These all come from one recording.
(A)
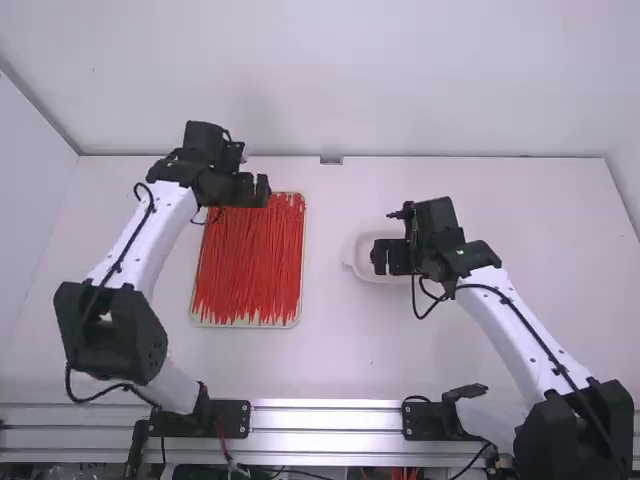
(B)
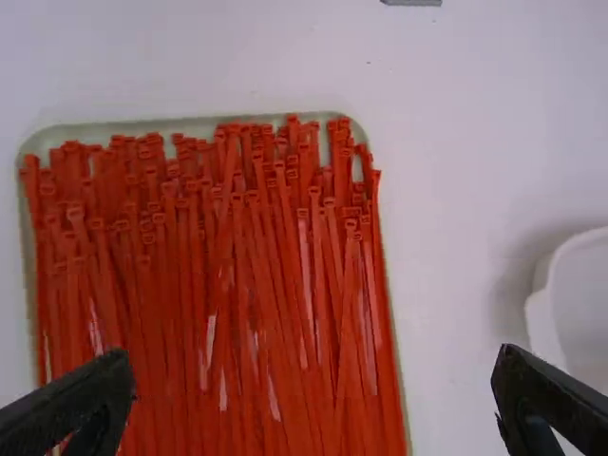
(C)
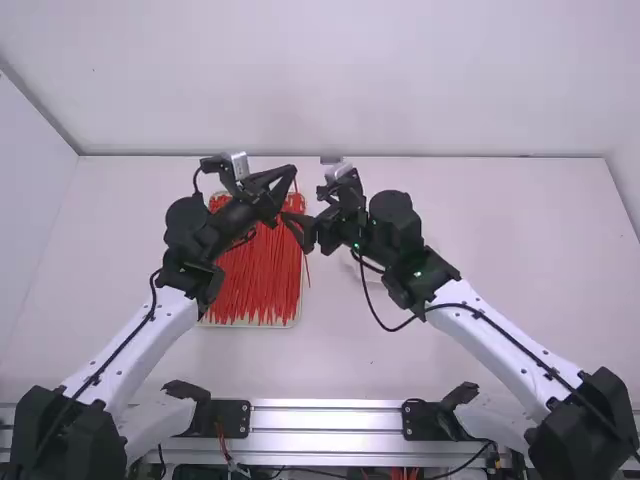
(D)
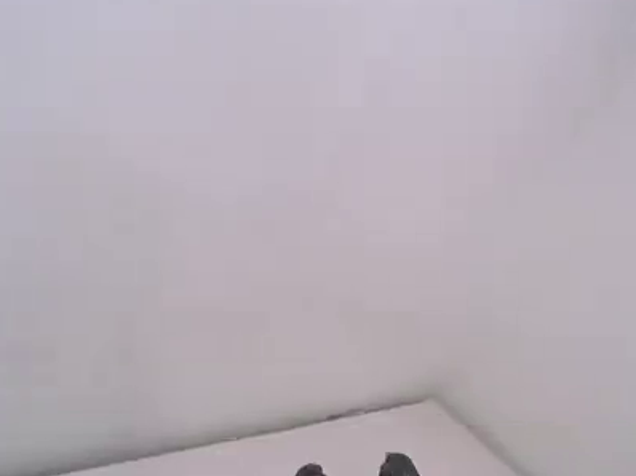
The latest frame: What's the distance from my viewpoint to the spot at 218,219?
roughly 57.1 cm

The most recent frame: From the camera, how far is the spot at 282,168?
roughly 59.2 cm

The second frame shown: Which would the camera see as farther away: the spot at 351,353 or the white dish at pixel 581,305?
the white dish at pixel 581,305

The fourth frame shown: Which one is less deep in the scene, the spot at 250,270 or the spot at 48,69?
the spot at 48,69

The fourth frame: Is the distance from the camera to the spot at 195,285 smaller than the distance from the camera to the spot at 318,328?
yes

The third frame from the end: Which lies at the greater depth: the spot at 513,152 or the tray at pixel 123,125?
the spot at 513,152

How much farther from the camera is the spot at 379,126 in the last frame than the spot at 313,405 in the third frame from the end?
37.0 cm

